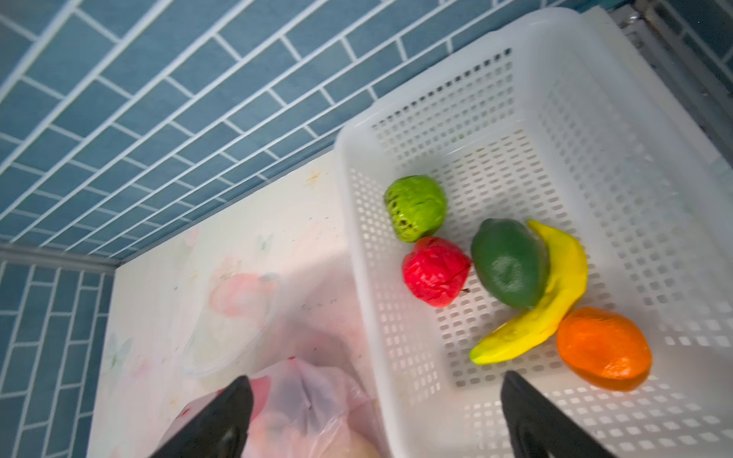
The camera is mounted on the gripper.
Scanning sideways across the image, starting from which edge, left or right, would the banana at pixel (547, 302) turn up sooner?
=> right
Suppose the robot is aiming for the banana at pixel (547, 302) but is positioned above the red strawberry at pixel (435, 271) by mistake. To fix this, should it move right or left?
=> right
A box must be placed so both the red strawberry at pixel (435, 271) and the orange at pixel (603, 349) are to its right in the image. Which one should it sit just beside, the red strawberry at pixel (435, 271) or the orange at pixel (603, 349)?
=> the red strawberry
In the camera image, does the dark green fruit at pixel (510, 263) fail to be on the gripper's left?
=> yes
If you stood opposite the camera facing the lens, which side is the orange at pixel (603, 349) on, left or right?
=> left
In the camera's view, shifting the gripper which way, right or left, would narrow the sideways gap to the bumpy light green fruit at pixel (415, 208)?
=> right
